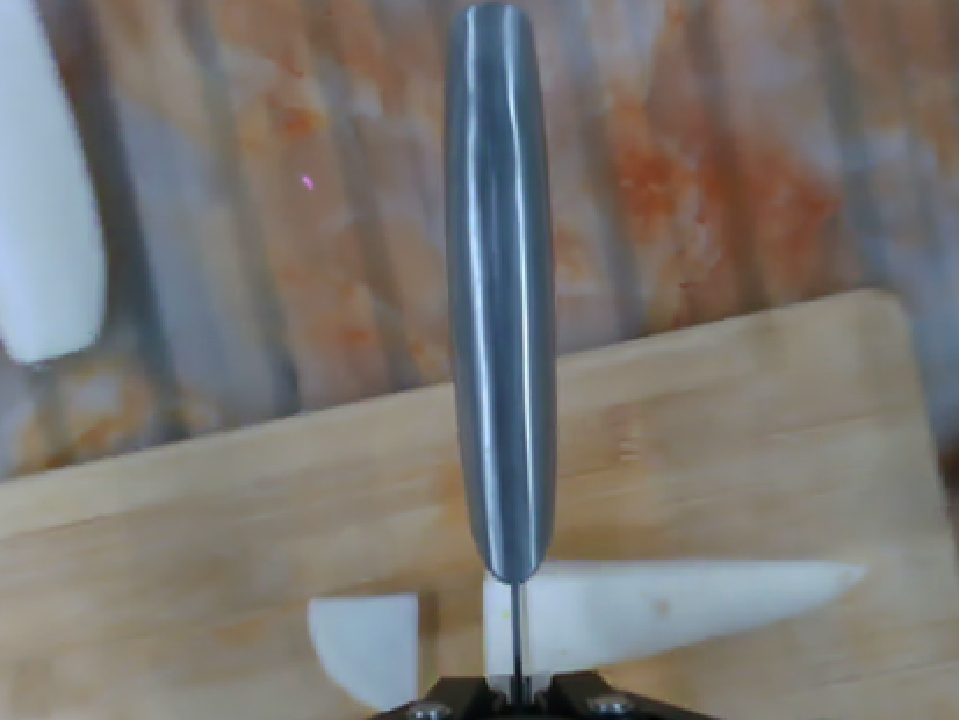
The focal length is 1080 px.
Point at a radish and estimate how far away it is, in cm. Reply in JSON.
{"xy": [363, 628], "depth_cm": 33.6}
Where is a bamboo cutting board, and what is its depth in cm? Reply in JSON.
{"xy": [114, 577], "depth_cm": 35.4}
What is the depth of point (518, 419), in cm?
14.5
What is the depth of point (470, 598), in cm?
34.6
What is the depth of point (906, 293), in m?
0.35
